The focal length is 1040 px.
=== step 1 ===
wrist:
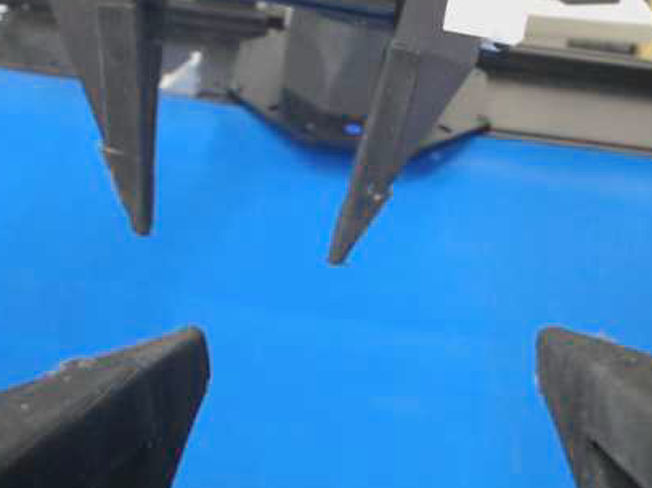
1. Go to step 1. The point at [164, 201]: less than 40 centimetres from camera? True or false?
false
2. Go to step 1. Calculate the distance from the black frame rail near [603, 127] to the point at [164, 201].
35.5 centimetres
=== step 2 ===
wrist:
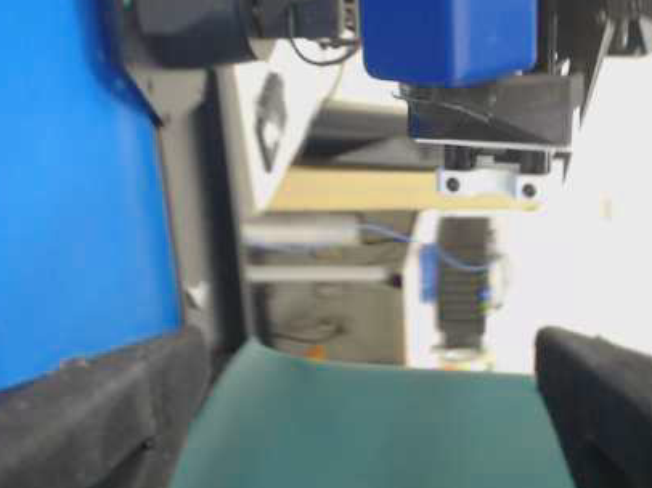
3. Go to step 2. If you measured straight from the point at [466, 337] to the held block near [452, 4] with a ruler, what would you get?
204.4 centimetres
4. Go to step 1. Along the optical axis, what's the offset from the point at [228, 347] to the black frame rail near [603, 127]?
24.4 centimetres
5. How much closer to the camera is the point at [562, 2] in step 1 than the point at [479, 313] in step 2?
116.1 centimetres
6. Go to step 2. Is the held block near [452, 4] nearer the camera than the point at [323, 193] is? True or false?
true
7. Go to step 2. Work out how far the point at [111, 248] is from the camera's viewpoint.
74.1 centimetres
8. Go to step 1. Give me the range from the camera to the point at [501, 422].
55.1 centimetres
